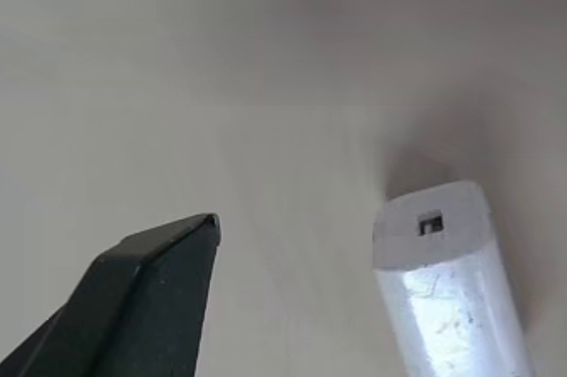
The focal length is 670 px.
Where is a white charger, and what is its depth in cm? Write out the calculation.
Location: (440, 268)
Opposite edges: (402, 351), (517, 320)
Size in the image = √((517 - 402)² + (351 - 320)²) = 119 px
True size ≈ 2.3 cm
Depth = focal length · true size / size in the image = 670 · 2.3 / 119 = 12.9 cm
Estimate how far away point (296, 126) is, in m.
0.14
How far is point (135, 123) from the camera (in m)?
0.14
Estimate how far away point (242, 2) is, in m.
0.13
